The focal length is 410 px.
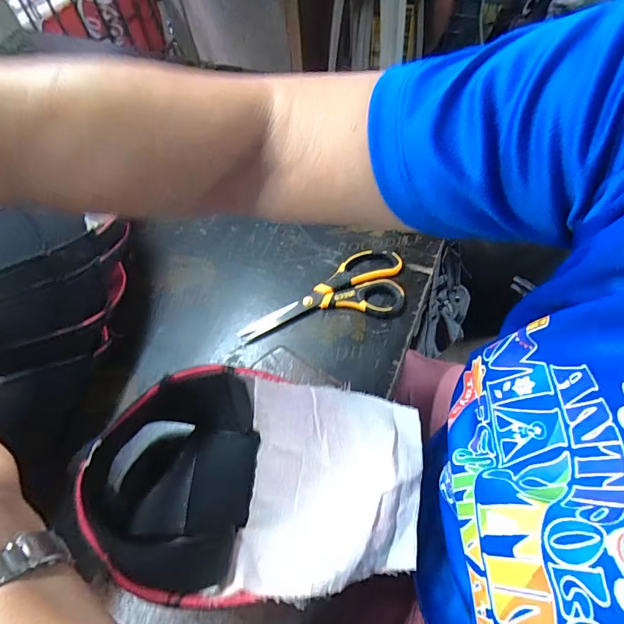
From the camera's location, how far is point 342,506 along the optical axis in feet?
1.059

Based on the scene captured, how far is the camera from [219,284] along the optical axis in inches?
19.99

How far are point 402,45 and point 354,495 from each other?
1.815m

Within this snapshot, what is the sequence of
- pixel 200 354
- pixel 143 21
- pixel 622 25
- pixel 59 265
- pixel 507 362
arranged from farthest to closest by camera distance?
pixel 143 21
pixel 200 354
pixel 59 265
pixel 507 362
pixel 622 25

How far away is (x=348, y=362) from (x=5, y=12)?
152.0cm

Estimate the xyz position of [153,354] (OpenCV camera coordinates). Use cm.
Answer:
(-17.8, 4.8, 46.2)

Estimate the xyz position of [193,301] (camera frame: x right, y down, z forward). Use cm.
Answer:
(-14.4, -1.2, 50.0)

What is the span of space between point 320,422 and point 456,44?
79.21 inches

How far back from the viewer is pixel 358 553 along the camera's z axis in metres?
0.296

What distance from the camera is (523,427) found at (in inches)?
9.73

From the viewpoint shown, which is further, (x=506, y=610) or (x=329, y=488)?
(x=329, y=488)

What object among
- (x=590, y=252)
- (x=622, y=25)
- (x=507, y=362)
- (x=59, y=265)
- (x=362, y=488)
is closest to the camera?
(x=622, y=25)

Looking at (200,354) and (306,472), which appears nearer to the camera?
(306,472)

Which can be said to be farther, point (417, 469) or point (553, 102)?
point (417, 469)

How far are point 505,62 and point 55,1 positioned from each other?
6.417 feet

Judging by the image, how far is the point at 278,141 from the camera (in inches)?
9.11

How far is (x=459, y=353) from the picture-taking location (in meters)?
1.178

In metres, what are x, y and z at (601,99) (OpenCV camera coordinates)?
(0.116, -0.085, 0.165)

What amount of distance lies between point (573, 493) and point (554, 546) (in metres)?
0.037

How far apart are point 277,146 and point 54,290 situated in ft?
0.872

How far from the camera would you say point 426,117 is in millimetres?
201

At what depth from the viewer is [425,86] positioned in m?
0.205

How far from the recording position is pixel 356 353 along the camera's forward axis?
1.463ft
